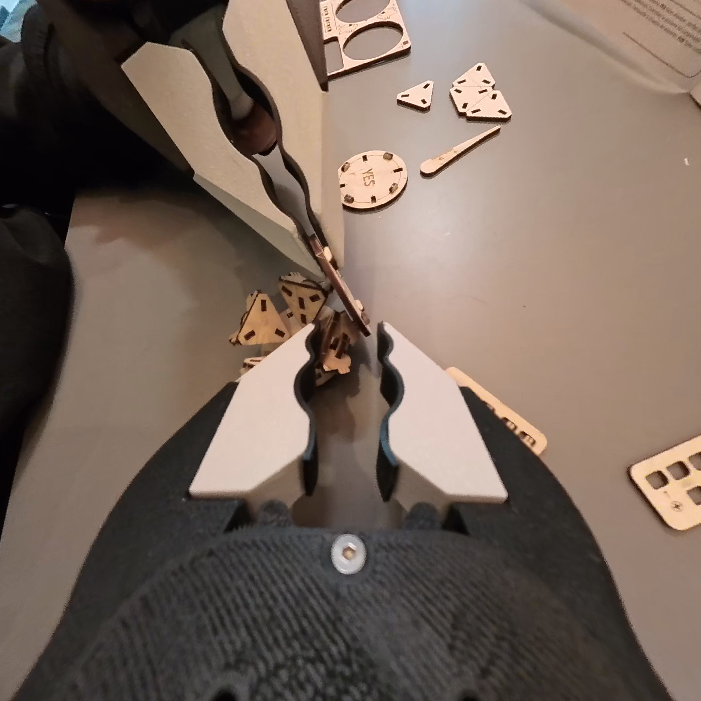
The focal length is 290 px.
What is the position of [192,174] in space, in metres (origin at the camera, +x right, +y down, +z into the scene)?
(-0.062, -0.070, 0.116)

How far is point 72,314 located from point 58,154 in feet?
0.43

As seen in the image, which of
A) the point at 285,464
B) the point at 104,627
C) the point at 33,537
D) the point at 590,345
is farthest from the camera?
the point at 33,537

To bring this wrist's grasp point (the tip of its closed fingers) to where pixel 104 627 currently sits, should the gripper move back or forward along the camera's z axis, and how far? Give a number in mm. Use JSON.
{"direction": "back", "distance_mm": 108}

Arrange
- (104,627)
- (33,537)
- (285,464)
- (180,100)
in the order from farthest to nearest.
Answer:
(33,537) > (180,100) > (285,464) > (104,627)

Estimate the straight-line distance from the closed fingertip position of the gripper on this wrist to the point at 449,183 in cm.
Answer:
12.4

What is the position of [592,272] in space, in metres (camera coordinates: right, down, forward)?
(0.128, -0.041, 0.156)

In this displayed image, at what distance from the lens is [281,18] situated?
0.10 meters

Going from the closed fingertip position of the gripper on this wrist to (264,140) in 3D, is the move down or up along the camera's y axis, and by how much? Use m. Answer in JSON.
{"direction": "up", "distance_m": 0.108}

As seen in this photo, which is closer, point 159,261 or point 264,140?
point 264,140

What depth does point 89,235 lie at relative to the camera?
9.89 inches

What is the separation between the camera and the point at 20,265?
0.643 feet

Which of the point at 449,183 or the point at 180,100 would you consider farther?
the point at 449,183

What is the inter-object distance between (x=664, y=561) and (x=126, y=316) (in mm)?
316

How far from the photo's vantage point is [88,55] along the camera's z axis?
10.4 cm

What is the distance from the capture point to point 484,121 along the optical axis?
206mm

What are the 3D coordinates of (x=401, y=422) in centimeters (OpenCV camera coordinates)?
(1.4, 2.0, 8.0)

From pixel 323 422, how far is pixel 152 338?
13.5 cm

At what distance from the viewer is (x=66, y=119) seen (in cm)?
21.1

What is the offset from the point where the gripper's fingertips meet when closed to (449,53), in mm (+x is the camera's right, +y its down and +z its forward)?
(80, -226, 85)

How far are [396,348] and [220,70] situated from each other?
145 mm

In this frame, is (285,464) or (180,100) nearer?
(285,464)

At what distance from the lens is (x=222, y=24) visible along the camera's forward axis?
0.338 ft

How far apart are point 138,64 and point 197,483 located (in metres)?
0.14

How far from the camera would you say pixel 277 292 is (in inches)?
7.59

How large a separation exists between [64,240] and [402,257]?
0.30m

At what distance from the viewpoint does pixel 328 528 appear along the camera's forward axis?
0.458 feet
